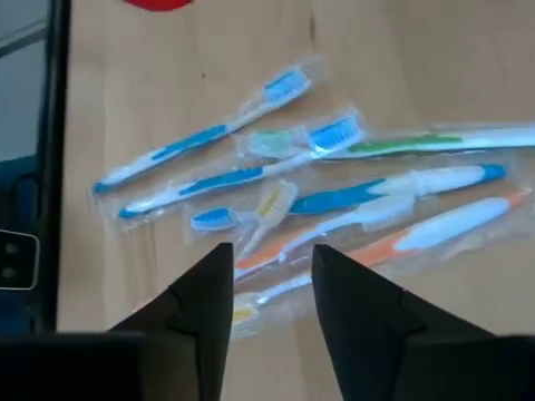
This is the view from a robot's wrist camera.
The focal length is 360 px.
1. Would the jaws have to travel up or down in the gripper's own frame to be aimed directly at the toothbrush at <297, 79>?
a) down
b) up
b
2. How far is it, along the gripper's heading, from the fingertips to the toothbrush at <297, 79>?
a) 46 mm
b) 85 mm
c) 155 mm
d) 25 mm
c
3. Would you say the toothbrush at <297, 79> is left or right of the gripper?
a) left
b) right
b
